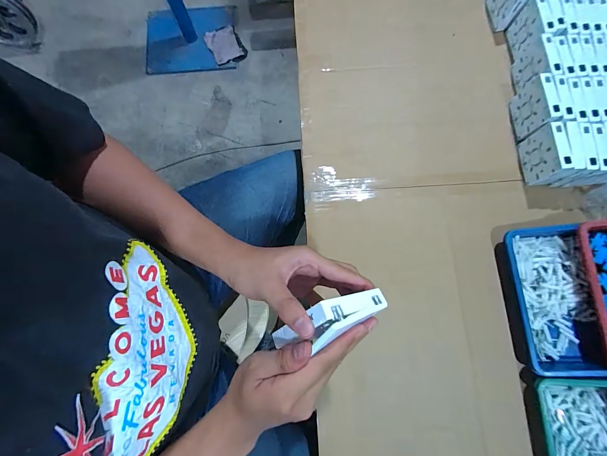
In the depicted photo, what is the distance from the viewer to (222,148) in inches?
55.08

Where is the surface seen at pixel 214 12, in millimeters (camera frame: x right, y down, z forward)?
(-467, -1128, 1564)

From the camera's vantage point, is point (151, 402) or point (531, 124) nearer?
point (151, 402)

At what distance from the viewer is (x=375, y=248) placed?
590 mm

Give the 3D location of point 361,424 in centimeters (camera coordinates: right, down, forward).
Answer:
(9.5, 32.1, 48.6)

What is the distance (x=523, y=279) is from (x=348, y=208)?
321 millimetres

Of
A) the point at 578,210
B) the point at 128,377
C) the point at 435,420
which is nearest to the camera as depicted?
the point at 128,377

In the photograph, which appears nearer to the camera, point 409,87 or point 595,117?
point 595,117

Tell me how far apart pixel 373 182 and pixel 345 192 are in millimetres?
60

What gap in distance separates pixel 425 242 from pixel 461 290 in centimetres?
10.9

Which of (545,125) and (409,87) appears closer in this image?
(545,125)

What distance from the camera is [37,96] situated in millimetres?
280

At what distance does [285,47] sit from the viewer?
4.846 feet

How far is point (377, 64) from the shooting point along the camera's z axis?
2.076 feet

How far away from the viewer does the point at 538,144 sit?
0.534m

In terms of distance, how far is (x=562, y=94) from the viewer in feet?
1.678

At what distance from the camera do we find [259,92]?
1.452m

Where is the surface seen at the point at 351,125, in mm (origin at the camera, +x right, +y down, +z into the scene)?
(100, -212, 618)

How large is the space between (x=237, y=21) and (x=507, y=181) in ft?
5.178

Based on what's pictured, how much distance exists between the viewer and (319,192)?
57.4 cm

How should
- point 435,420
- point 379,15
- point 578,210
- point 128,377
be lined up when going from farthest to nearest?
point 379,15 → point 578,210 → point 435,420 → point 128,377

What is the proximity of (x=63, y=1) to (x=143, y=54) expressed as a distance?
669 millimetres

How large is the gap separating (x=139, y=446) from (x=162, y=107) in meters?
1.527
